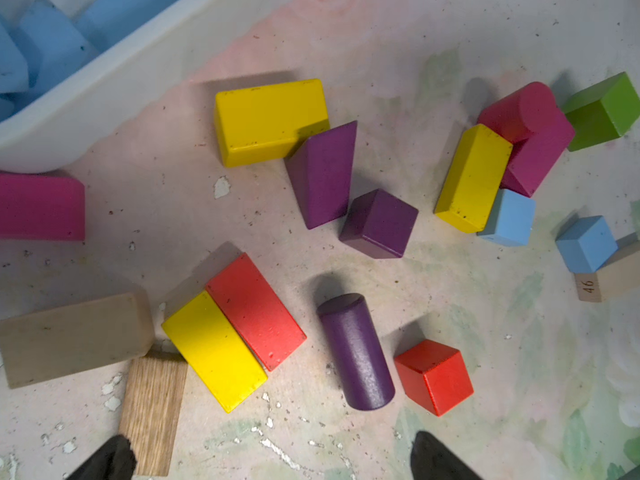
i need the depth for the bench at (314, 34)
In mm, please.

The bench at (314, 34) sits about 199 mm away.

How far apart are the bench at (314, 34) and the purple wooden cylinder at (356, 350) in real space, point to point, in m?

approx 0.181 m

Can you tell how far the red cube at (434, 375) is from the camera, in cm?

Close to 18.8 cm.

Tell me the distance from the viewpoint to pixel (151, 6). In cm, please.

The depth is 15.0 cm.

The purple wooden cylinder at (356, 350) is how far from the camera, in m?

Its depth is about 0.170 m.

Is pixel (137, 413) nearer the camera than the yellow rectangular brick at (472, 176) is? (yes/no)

yes

